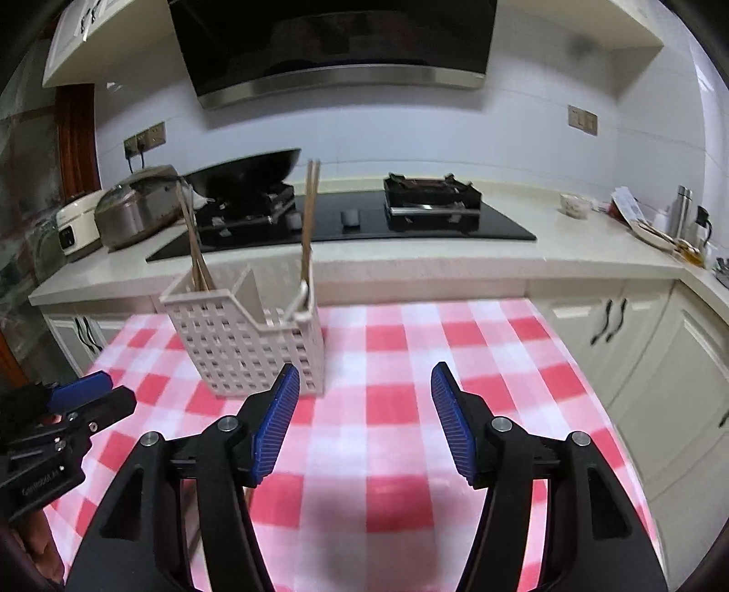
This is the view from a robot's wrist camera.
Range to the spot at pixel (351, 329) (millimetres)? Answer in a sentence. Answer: Relative to the camera, the spot at pixel (351, 329) sits at a depth of 412 millimetres.
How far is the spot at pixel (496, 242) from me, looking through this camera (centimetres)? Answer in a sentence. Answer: The camera sees the spot at pixel (496, 242) at a depth of 43.9 centimetres.
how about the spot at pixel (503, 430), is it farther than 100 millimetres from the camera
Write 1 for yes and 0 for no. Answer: 0
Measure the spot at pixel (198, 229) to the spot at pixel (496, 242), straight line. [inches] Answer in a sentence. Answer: The real-world distance between the spot at pixel (198, 229) and the spot at pixel (496, 242) is approximately 25.8 inches.
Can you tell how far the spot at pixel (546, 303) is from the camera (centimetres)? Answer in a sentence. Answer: From the viewpoint of this photo, the spot at pixel (546, 303) is 46.8 centimetres away.
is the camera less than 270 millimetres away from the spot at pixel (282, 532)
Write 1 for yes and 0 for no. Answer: 1
